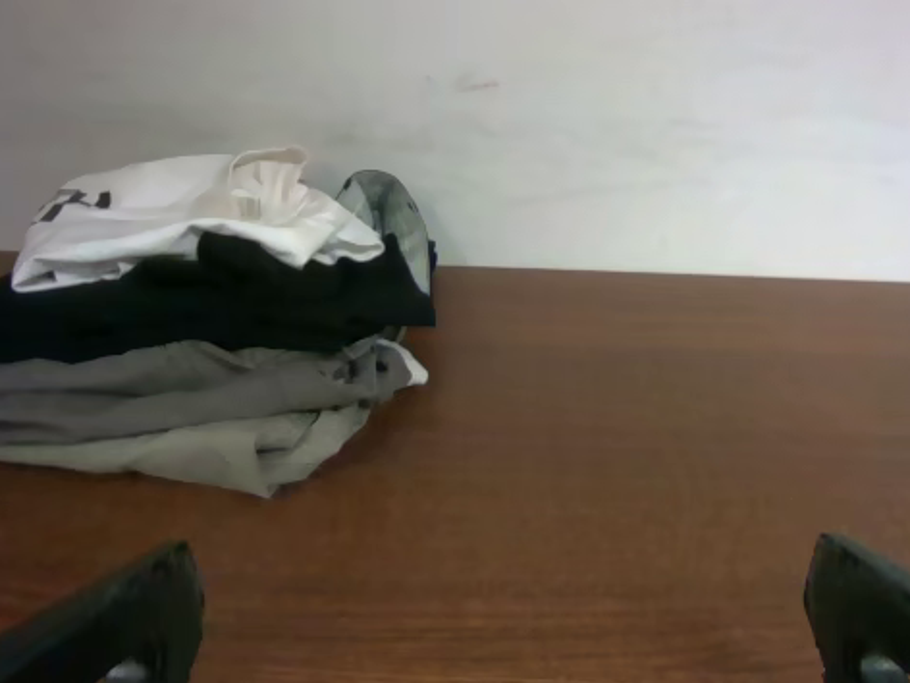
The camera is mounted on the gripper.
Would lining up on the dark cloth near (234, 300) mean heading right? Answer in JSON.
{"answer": false}
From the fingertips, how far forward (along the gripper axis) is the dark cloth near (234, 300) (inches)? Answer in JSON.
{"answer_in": 10.4}
